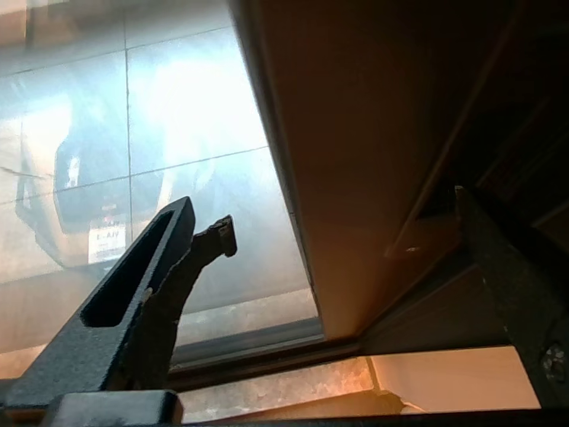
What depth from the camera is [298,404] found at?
116.5 cm

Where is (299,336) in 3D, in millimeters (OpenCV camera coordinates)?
(47, 388, 1201)

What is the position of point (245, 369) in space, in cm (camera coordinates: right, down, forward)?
(-11.9, 48.4, 119.0)

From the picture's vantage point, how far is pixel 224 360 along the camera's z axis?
1.17 m

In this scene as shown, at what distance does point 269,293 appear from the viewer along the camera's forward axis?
4.175 feet

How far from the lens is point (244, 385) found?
1.20 m

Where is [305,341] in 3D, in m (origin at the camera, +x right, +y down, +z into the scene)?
(0.067, 0.398, 1.187)

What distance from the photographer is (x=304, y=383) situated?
1.19 metres

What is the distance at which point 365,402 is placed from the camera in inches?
44.92

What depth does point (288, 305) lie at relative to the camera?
49.43 inches

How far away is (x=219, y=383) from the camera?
1.19 meters

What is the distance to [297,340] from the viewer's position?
1189mm
